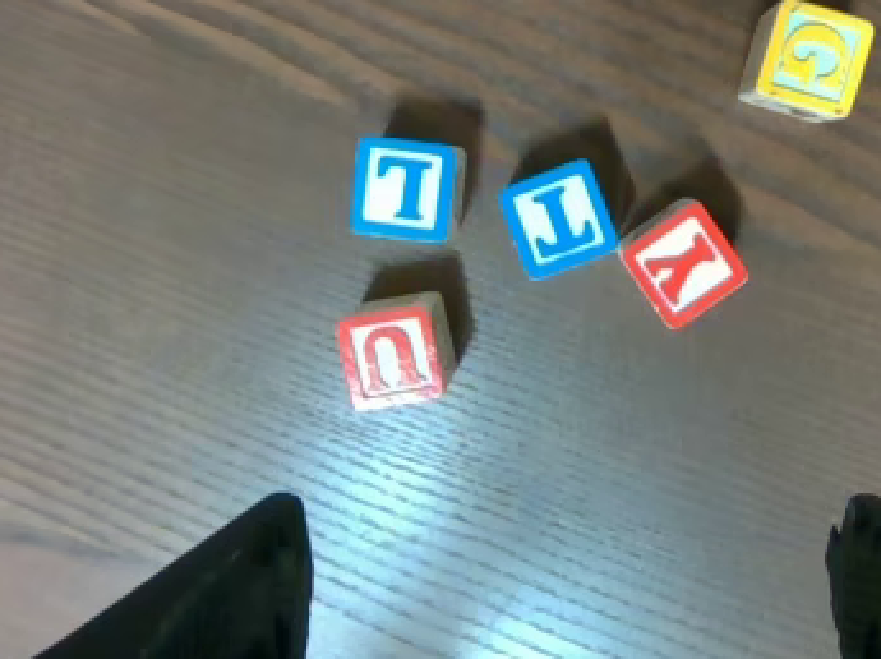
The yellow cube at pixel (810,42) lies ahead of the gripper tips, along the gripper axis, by 182 mm.
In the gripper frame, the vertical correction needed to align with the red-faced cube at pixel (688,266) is 46 mm down.
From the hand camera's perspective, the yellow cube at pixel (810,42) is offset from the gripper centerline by 19 mm up.
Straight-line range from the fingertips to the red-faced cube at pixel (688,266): 170 mm.
